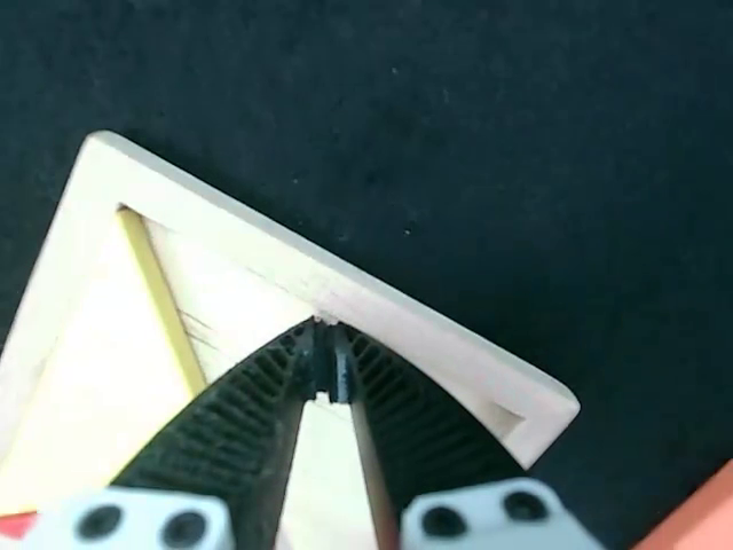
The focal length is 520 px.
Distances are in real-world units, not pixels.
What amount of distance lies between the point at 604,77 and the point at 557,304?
0.159 ft

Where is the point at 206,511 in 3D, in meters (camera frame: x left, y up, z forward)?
(0.022, -0.035, 0.075)

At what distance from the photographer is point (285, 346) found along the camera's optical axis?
0.114 meters

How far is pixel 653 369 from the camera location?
124 millimetres

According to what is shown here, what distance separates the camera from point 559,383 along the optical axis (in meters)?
0.124

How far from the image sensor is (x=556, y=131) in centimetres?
10.5

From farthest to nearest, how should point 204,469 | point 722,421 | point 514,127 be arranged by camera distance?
point 722,421 → point 514,127 → point 204,469

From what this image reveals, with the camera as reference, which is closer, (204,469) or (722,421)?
(204,469)

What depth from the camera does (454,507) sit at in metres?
0.076

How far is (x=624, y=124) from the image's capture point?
0.343 feet

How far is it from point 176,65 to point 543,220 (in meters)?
0.081

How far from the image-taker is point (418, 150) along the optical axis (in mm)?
106

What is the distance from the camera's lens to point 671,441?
131 mm

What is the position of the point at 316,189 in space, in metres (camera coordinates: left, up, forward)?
(0.009, 0.016, 0.109)

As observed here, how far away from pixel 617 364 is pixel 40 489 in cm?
14.7

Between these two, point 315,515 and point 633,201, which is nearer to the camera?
point 633,201

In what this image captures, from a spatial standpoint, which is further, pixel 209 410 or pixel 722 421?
pixel 722 421

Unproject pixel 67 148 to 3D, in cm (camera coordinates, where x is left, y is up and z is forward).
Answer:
(6.0, 2.4, 10.7)

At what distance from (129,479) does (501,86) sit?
0.096 m

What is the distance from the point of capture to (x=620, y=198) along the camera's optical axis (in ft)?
0.360

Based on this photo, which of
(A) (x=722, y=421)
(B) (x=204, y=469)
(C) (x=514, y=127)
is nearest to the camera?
(B) (x=204, y=469)
